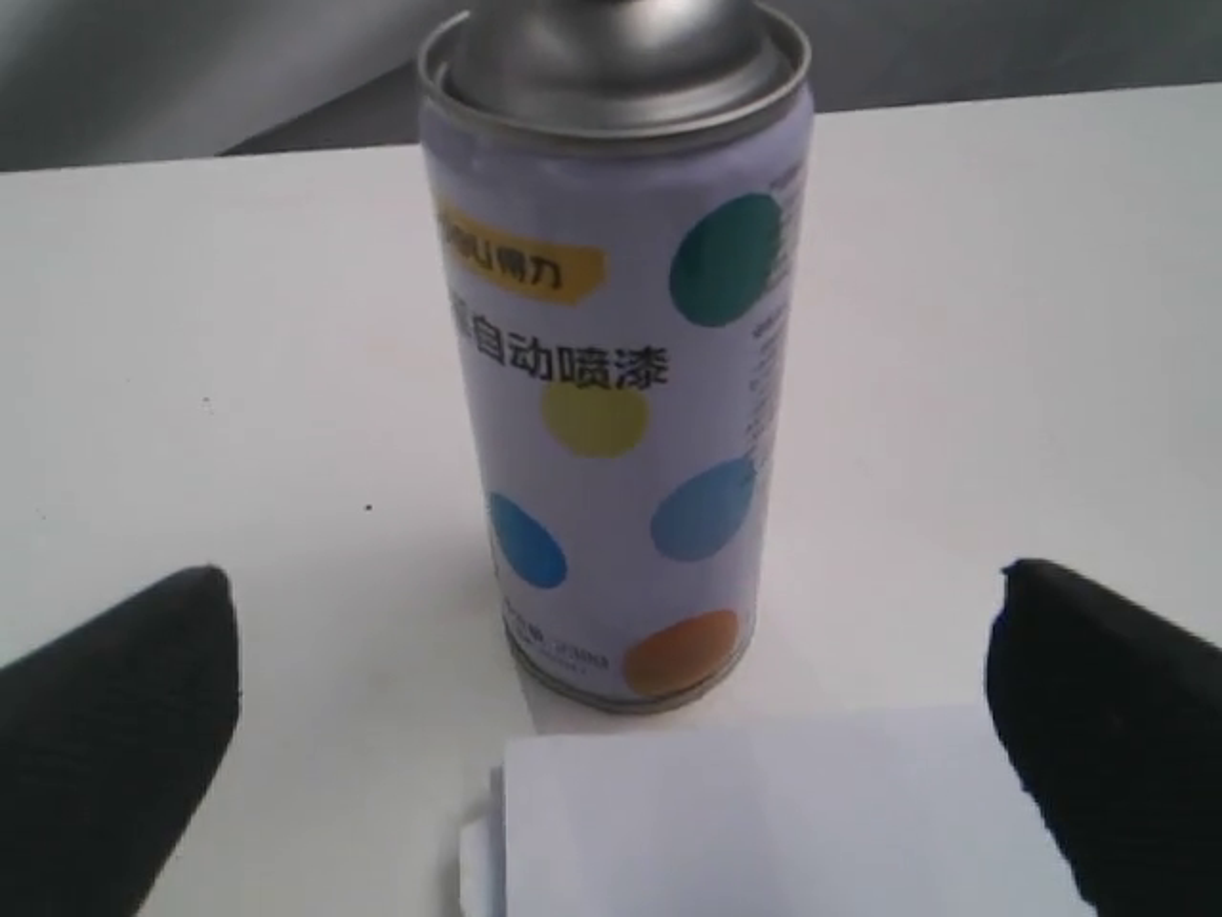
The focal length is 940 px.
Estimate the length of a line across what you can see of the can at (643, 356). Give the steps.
Real size ≈ 5.4 cm
Opposite edges: (459, 356), (783, 356)
Size in pixels = 783 − 459 = 324 px
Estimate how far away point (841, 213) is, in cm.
36.7
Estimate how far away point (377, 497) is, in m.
0.255
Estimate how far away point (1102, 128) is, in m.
0.415
